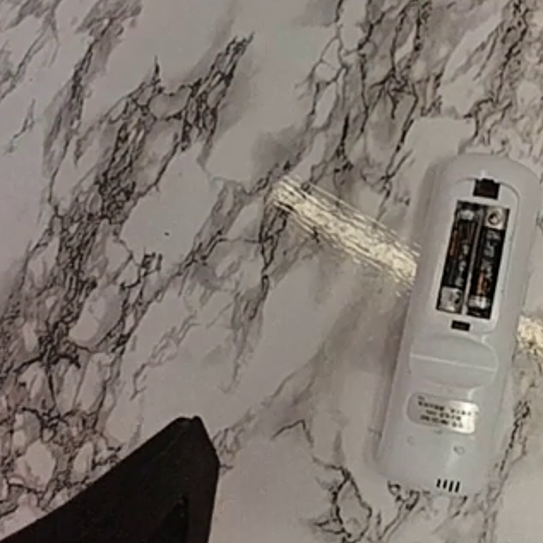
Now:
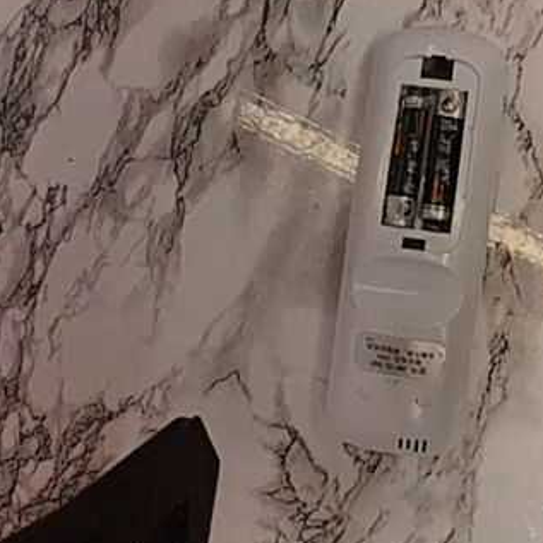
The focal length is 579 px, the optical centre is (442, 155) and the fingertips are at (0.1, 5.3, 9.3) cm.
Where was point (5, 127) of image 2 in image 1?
[106, 198]
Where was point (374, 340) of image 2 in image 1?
[424, 399]
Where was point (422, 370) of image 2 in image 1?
[461, 425]
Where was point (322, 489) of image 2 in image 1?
[366, 522]
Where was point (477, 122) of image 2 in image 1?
[515, 233]
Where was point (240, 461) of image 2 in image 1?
[297, 495]
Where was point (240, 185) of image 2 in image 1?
[318, 270]
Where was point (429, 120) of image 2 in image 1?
[477, 230]
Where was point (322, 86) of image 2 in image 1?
[391, 195]
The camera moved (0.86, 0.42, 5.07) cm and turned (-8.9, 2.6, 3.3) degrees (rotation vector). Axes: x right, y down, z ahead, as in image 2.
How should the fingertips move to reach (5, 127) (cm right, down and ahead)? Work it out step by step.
Same point in image 1: (106, 198)
Lens distortion: too large to triangulate
Depth ≈ 20.8 cm
Right of the camera ≈ -19.5 cm
Down from the camera ≈ -1.3 cm
From the fingertips = (right, down, depth) - fingertips = (-19.5, -1.3, 20.8) - (0.1, 5.3, 9.3) = (-19.6, -6.6, 11.5) cm
Between the fingers? no
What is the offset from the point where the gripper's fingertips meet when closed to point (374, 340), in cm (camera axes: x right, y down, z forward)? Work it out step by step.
Same point in image 1: (424, 399)
Lens distortion: too large to triangulate
Depth ≈ 16.9 cm
Right of the camera ≈ -2.1 cm
Down from the camera ≈ 5.6 cm
From the fingertips = (right, down, depth) - fingertips = (-2.1, 5.6, 16.9) - (0.1, 5.3, 9.3) = (-2.2, 0.3, 7.6) cm
Between the fingers? no
